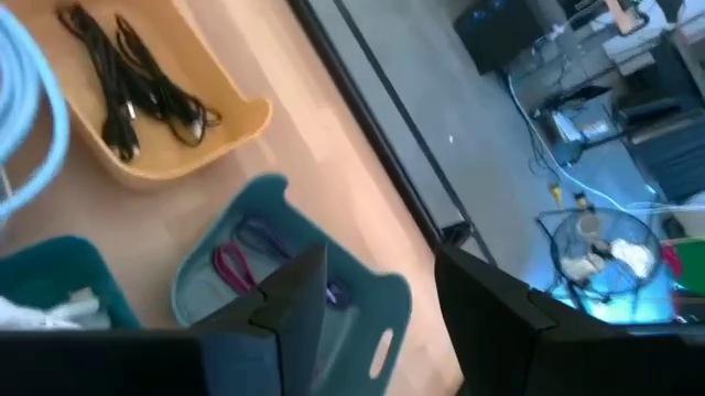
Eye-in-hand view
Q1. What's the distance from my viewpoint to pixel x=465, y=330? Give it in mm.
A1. About 86 millimeters from the camera.

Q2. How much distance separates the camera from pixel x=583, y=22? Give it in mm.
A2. Maybe 2378 millimeters.

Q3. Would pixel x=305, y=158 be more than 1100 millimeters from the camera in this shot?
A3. no

